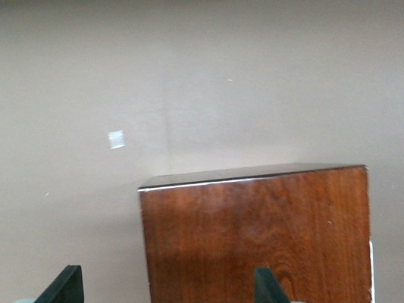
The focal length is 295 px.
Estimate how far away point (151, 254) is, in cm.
34.1
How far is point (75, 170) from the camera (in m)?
0.544
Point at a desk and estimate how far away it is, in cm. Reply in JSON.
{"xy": [32, 113], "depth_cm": 53.8}
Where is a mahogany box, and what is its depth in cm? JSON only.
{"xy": [256, 254], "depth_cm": 33.6}
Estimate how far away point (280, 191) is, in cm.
32.9
